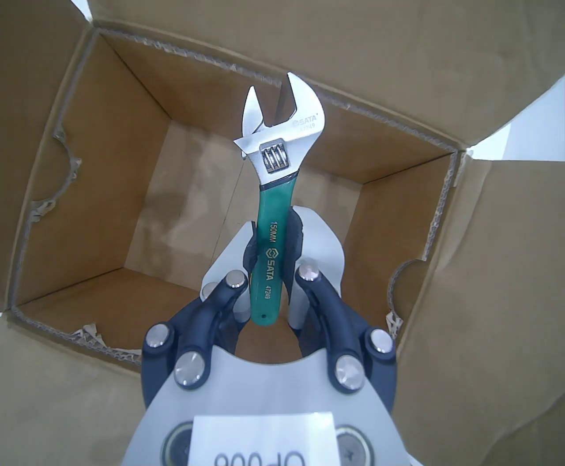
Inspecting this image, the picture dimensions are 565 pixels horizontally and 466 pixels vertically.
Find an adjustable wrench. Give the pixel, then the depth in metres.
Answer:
(275,145), 0.107 metres

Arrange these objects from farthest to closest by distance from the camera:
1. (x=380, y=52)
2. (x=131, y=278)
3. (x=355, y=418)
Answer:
(x=131, y=278) → (x=380, y=52) → (x=355, y=418)

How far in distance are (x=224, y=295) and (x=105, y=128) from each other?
0.660 ft

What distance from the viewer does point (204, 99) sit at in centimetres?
20.9

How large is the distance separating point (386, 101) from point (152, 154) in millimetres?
273

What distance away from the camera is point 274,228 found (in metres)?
0.121

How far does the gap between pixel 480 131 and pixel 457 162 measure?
0.027 m

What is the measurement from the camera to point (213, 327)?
7.0 centimetres

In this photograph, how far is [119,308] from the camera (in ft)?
0.691

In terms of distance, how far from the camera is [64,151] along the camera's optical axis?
6.01 inches

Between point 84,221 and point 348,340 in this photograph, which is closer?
point 348,340

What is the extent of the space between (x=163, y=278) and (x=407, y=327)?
30.1 centimetres

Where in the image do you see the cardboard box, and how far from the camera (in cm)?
(396, 65), 11.9 cm

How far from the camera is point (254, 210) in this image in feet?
1.019

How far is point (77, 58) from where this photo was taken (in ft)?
0.448

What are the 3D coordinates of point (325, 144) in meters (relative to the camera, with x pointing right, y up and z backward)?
(0.053, 0.083, -0.221)

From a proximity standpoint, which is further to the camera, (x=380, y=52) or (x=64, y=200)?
(x=64, y=200)

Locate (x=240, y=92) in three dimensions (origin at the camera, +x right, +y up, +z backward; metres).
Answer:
(-0.030, 0.112, -0.178)

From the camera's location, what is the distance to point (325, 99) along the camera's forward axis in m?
0.152
